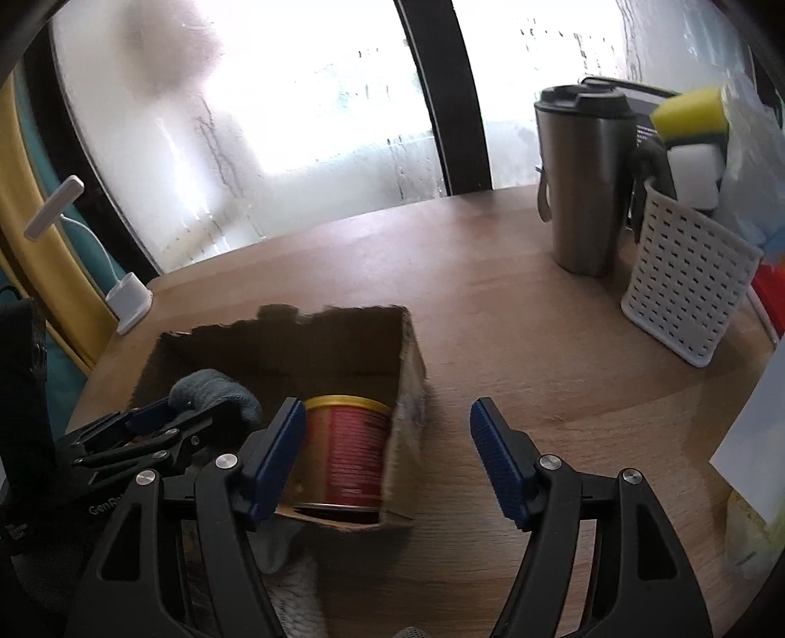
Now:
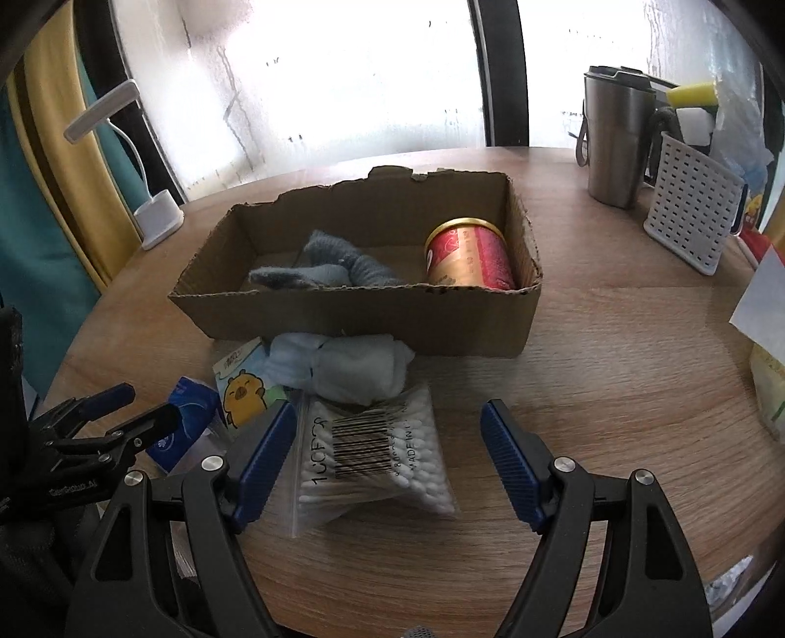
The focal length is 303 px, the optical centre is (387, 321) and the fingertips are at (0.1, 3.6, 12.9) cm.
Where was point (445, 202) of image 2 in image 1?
[332, 346]
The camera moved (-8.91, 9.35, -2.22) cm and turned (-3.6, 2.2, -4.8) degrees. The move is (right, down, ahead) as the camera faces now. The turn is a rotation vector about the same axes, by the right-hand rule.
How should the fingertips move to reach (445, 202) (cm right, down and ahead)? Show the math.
Same point in image 1: (332, 346)
Lens distortion: small
Without the rotation = (332, 346) rotated by (3.6, -2.2, 4.8) degrees = (319, 322)
Shift in x = 319 - 445 = -126 px
Pixels from centre = 319 - 387 = -68 px
Depth = (focal length × move right - pixels from centre × move ahead) / shift = (303 × (-8.91) - (-68) × (-2.22)) / (-126) = (-2699.73 - 150.96) / (-126) = -2850.69 / (-126) = 22.6 cm
Right of the camera ≈ 4.6 cm
Down from the camera ≈ -9.5 cm
From the fingertips = (right, down, depth) - fingertips = (4.6, -9.5, 22.6) - (0.1, 3.6, 12.9) = (4.5, -13.1, 9.7) cm
Would closing now pinch that exact spot? no
